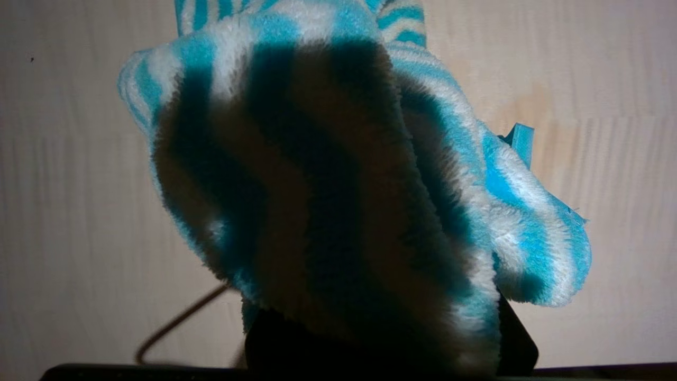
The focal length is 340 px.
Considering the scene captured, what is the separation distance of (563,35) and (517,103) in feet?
0.21

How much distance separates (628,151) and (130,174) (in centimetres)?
39.2

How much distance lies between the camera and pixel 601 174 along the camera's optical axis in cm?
28.2

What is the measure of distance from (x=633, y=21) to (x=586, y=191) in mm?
136

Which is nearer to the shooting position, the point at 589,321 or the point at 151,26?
the point at 151,26

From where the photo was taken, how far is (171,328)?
10.47 inches

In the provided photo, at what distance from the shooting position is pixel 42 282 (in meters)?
0.25

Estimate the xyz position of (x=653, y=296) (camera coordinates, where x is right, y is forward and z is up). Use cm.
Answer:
(27.8, 30.2, -9.0)

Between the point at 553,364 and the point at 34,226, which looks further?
the point at 553,364

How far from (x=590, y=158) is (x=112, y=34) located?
0.37 m

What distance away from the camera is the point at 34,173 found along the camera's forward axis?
0.24 meters

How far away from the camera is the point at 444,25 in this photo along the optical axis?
255mm

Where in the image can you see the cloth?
[338, 174]

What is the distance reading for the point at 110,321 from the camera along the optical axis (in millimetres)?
262

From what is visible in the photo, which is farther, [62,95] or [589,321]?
[589,321]

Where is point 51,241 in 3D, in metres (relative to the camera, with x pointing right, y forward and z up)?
(-0.211, 0.250, -0.034)

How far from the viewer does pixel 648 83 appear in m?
0.28

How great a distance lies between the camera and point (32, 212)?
246mm
